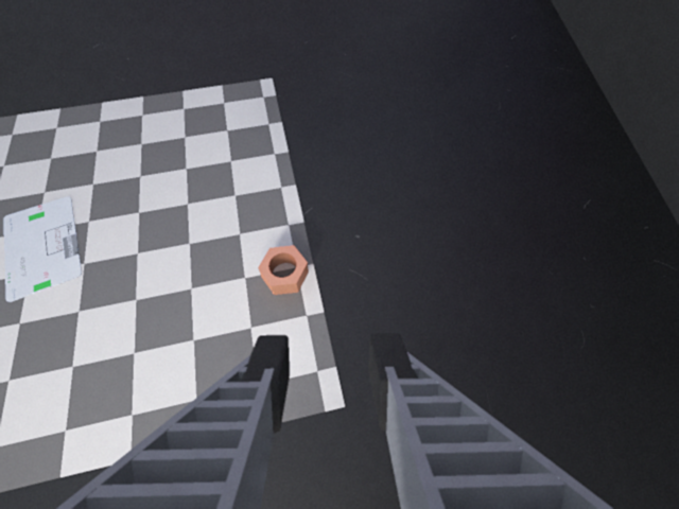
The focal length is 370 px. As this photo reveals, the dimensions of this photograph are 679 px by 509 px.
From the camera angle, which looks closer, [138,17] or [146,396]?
[146,396]

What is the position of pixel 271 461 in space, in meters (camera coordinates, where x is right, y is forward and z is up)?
(-0.043, 0.229, -0.129)

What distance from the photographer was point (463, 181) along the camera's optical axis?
1.100 ft

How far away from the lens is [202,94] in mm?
390

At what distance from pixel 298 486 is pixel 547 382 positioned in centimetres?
17.8

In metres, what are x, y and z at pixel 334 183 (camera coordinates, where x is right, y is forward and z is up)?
(-0.004, 0.333, 0.064)

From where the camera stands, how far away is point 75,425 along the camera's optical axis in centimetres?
23.7

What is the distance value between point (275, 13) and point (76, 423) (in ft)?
1.574

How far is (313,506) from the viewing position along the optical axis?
0.714 ft

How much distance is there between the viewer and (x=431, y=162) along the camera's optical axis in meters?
0.346

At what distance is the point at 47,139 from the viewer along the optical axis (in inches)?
14.09

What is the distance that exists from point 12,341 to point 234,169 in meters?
0.212

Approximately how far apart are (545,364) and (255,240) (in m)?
0.237

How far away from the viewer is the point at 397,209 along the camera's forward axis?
32.0 centimetres

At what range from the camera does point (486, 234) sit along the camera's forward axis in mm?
308

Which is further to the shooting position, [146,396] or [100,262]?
[100,262]

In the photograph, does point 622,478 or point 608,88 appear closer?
point 622,478
